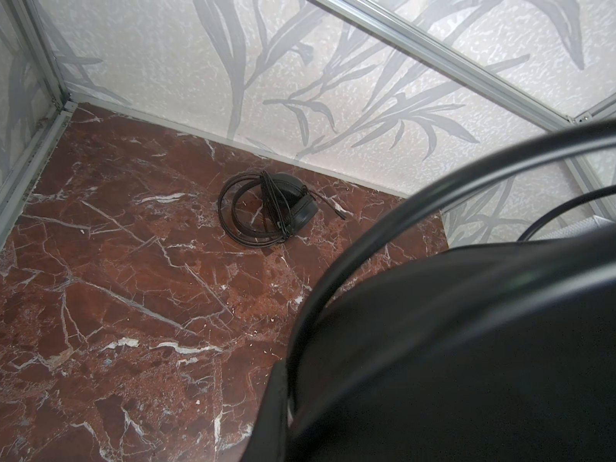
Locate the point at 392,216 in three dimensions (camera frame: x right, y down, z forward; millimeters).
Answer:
(22, -3, 70)

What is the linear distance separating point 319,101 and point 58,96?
60.1 cm

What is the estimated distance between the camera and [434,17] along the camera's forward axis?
49.7cm

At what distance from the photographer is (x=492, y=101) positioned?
656mm

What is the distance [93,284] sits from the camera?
17.61 inches

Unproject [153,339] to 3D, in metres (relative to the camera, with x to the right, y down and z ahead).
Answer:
(-0.281, 0.183, 0.455)

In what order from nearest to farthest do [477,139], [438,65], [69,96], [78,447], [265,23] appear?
[78,447]
[265,23]
[438,65]
[69,96]
[477,139]

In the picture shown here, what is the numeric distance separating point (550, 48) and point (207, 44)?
0.699 meters

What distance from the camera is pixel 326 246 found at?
702 millimetres

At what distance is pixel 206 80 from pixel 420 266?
25.78 inches

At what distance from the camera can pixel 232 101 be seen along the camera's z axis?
630 mm

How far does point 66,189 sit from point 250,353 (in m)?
0.473

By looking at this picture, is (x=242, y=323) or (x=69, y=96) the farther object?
(x=69, y=96)

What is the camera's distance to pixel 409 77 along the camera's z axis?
596 millimetres

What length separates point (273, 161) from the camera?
73.8 cm

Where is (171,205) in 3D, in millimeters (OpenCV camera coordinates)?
(-307, -53, 563)

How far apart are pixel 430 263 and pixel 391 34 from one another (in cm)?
55.2

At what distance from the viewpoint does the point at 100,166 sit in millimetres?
529

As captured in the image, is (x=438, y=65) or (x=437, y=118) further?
(x=437, y=118)

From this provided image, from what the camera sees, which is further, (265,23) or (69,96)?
(69,96)

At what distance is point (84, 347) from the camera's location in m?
0.410

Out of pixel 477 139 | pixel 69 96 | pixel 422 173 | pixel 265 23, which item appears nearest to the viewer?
pixel 265 23

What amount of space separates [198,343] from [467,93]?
79.3 centimetres
